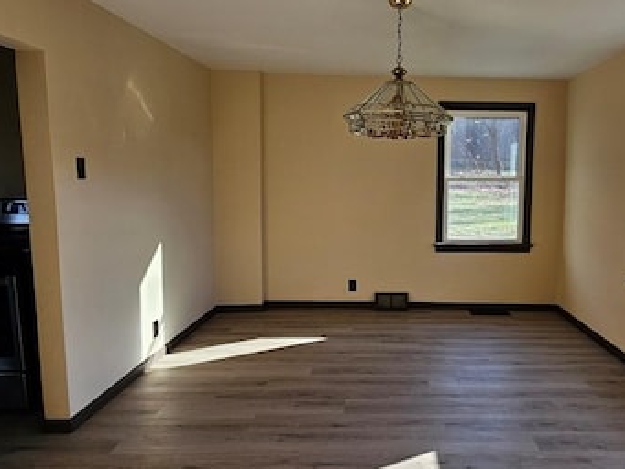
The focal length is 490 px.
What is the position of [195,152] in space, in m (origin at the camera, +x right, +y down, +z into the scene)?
(-0.98, -0.71, 4.51)

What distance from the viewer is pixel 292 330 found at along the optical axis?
4.43 metres

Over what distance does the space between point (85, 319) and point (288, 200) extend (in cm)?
244

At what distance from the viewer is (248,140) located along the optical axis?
4.88 m

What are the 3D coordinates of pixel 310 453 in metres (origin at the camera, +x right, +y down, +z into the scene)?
(0.01, 1.08, 2.46)

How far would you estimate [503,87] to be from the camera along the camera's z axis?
450 cm

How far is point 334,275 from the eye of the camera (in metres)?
5.06

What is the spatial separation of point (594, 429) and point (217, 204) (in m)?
3.79

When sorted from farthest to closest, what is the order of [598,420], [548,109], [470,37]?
1. [548,109]
2. [470,37]
3. [598,420]

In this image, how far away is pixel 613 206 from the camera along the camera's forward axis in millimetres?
3504

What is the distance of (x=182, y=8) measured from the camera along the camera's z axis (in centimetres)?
298

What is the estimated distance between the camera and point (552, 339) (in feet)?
12.7

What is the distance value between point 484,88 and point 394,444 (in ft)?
11.4

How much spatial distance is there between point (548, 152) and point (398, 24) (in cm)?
241

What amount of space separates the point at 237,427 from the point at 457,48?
2.93 metres

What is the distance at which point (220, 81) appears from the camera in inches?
190

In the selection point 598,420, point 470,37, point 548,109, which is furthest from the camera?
point 548,109

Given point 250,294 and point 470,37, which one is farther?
point 250,294

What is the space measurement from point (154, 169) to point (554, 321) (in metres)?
3.71

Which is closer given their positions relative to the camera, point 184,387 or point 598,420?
point 598,420

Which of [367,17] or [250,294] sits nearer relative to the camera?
[367,17]

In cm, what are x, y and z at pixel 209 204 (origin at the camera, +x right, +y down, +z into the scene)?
(-93, -29, 491)

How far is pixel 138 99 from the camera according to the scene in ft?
11.5
